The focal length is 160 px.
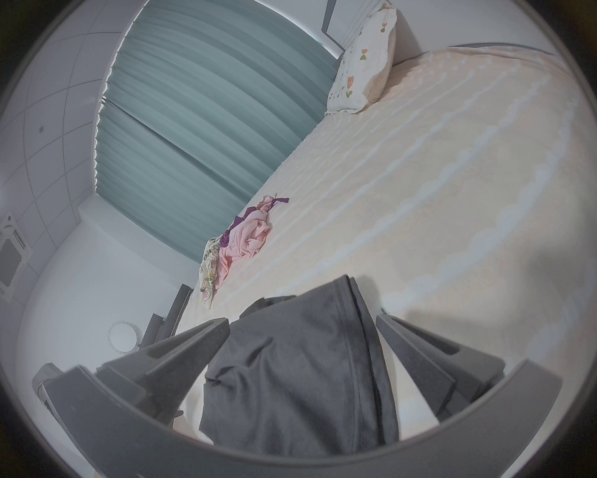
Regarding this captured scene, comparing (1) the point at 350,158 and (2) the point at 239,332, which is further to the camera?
(1) the point at 350,158

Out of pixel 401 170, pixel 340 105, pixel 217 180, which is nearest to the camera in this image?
pixel 401 170

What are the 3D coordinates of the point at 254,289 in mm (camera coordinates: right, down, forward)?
(-88, 101, 313)

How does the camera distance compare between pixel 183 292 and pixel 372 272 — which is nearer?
pixel 372 272

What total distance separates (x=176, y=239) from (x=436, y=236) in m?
2.939

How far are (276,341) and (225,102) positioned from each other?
1713 millimetres

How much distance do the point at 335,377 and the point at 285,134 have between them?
1600 millimetres

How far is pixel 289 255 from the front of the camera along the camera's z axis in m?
0.278

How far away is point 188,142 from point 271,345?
1912 mm

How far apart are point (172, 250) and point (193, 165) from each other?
1669 millimetres

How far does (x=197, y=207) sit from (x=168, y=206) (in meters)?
0.502

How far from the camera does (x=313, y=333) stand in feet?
0.427

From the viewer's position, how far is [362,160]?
25.7 centimetres

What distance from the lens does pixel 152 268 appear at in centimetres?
197.7

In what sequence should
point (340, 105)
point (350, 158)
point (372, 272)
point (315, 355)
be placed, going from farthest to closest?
point (340, 105) > point (350, 158) > point (372, 272) > point (315, 355)

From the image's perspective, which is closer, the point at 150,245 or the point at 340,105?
the point at 340,105

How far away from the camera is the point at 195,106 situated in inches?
41.70

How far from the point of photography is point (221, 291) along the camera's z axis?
50.8cm

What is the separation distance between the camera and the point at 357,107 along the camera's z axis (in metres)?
0.400

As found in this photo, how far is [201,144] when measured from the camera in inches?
51.77

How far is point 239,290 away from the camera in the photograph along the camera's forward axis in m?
0.375

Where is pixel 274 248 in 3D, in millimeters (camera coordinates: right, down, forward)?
(-53, 18, 349)

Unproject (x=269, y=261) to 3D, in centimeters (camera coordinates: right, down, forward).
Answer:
(-6.0, 4.5, 33.1)
